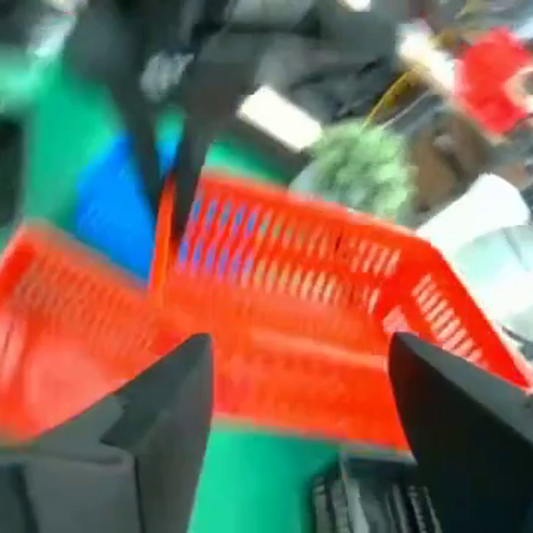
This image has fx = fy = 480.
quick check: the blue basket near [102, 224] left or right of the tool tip left
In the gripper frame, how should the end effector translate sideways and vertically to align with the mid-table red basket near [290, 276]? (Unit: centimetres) right: 1.2, down: 5.2
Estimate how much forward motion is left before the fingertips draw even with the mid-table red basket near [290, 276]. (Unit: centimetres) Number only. 18.3
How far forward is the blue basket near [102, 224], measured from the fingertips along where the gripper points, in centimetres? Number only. 24.9
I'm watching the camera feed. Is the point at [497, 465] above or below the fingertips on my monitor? below
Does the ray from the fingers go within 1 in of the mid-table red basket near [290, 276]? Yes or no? no
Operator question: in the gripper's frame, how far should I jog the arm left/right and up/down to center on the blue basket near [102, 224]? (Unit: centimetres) left: 12.3, down: 3.7
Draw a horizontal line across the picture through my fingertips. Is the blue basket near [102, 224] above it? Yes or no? yes
